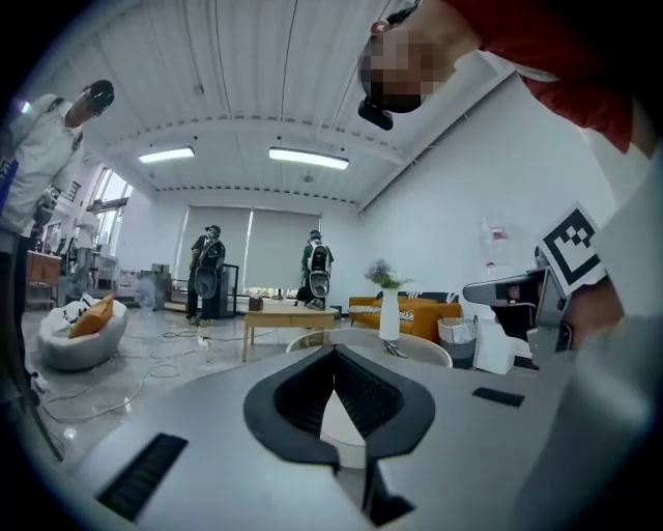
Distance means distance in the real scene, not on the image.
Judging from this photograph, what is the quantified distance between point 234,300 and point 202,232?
1.839 m

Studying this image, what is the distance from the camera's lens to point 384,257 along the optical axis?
9.754 feet

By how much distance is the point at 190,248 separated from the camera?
113.96 inches

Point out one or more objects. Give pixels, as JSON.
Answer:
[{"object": "table", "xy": [421, 348]}]

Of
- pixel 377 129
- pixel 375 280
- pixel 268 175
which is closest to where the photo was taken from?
pixel 375 280

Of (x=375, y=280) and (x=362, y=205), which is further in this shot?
(x=362, y=205)

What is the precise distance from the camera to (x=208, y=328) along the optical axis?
1.843 meters

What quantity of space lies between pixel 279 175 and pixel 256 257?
6.041ft

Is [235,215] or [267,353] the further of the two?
[235,215]

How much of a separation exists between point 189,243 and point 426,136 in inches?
197.37

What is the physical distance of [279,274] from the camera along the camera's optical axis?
3494mm

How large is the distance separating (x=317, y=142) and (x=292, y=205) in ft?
5.757

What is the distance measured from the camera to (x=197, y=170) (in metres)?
2.277

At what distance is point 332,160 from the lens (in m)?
2.044

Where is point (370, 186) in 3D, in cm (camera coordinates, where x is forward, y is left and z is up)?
(322.1, -81.4, 175.4)

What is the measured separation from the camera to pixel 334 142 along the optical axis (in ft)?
6.229

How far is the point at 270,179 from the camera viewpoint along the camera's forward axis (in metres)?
2.939

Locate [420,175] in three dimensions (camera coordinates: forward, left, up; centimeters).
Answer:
(209.8, -135.7, 140.9)
